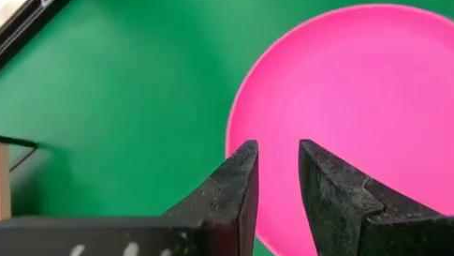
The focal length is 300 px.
the pale pink plate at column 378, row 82 side relative to gripper (left/right):
Right.
TCP to the pale pink plate along tool axis:
0.12 m.
